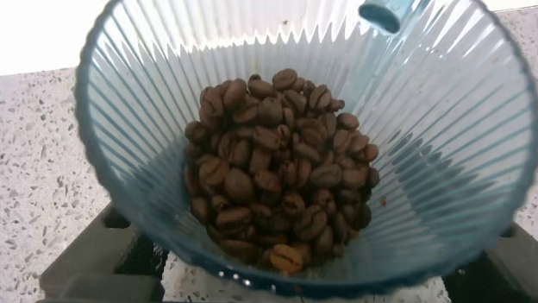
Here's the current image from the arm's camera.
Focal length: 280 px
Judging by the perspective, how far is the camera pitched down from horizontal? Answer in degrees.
62°
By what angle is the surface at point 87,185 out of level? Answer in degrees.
0°
